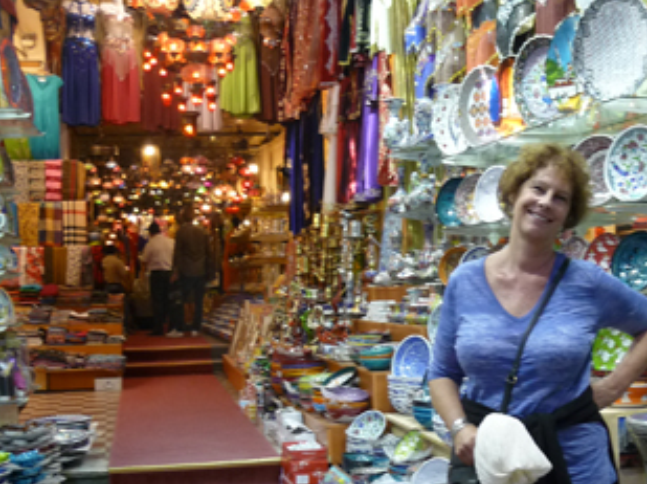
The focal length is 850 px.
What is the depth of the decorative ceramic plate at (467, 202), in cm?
471.9
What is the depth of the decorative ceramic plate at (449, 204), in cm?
487.5
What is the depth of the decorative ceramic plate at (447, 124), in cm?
478.9
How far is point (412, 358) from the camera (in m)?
4.668
